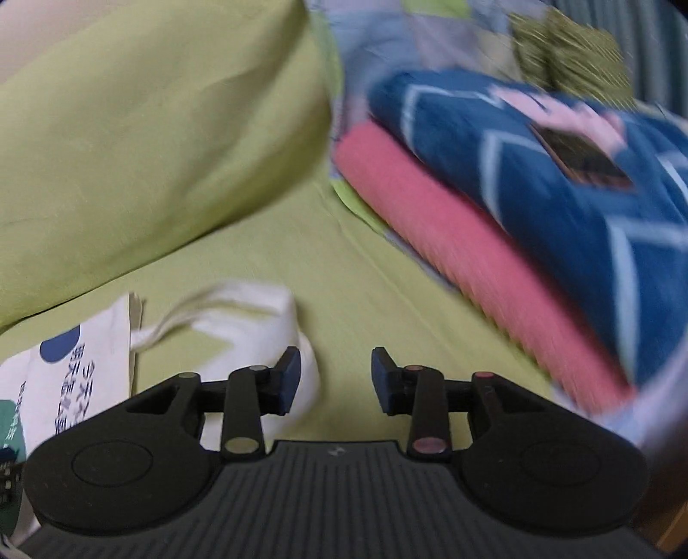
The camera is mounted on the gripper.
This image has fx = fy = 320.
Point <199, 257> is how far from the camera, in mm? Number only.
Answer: 451
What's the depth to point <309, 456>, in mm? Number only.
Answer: 55
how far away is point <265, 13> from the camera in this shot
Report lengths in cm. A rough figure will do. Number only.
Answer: 35
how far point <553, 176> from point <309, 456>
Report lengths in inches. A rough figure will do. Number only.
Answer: 11
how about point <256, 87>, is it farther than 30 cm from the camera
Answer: yes
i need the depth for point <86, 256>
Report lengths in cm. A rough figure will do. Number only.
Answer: 43
